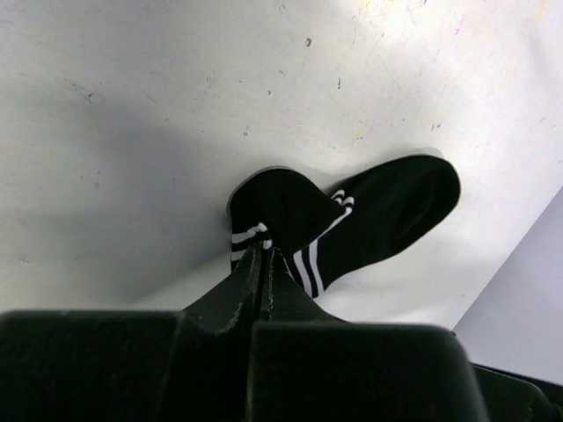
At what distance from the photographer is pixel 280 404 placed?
0.095 feet

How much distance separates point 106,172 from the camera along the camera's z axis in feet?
0.351

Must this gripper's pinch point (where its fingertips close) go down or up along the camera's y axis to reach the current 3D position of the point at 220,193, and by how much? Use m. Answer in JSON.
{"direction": "up", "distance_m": 0.025}

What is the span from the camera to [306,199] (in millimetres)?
162

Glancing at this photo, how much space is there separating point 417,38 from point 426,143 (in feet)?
0.238

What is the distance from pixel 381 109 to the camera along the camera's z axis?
0.170 m

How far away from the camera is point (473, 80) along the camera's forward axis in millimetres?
207

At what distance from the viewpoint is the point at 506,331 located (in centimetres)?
60.9

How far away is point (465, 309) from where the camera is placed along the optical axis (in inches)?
23.96

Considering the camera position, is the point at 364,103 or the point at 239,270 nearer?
the point at 239,270

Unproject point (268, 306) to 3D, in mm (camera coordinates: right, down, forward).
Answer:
(-3, 22, 83)

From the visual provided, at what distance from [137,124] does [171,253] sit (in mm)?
56

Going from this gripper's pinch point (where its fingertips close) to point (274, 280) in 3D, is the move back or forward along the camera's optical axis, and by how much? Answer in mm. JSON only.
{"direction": "back", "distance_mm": 48}

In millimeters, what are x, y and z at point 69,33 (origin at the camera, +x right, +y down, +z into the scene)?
(-51, -44, 83)

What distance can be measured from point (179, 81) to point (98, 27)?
2.5 cm

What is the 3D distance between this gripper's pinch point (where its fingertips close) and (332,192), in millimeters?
55

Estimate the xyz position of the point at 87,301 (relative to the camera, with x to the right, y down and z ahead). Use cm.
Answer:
(-7.2, 3.3, 12.8)

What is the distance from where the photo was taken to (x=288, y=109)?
136mm

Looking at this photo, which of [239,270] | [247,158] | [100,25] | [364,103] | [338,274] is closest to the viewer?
[100,25]

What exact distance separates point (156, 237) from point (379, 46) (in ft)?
0.400

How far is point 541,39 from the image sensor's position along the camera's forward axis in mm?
230

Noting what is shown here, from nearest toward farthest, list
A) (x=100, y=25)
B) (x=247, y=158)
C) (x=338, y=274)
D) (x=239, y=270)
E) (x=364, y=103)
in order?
(x=100, y=25)
(x=239, y=270)
(x=247, y=158)
(x=364, y=103)
(x=338, y=274)

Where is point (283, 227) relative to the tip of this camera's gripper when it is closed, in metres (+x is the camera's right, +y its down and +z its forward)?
(0.008, -0.011, 0.011)

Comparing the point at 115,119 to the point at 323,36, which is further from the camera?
the point at 323,36

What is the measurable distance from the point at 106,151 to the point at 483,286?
64.5 centimetres

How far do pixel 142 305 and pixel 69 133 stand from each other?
8.0cm
